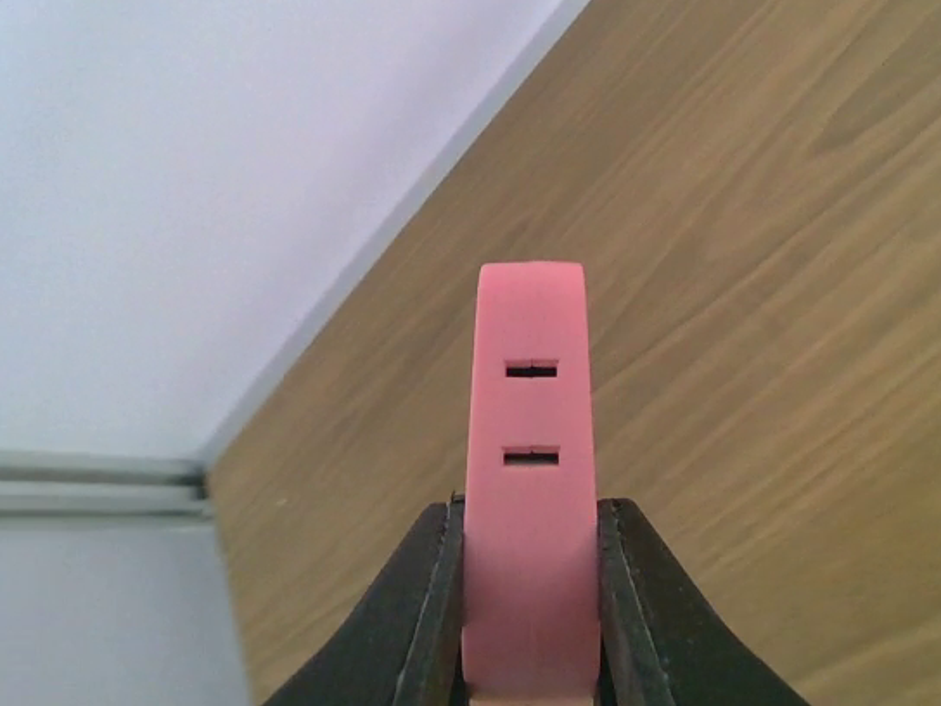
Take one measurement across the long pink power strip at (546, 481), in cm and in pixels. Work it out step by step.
True span ≈ 1.6 cm
Edges: (467, 481), (594, 481)
Apparent span = 594 - 467 = 127 px
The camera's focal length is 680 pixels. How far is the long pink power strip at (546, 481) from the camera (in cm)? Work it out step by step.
Distance from the camera = focal length · true span / apparent span = 680 · 1.6 / 127 = 8.6 cm
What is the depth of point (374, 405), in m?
0.304
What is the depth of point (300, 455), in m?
0.332
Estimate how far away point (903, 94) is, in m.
0.192
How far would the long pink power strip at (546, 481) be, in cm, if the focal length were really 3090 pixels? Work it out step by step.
Distance from the camera = focal length · true span / apparent span = 3090 · 1.6 / 127 = 38.9 cm
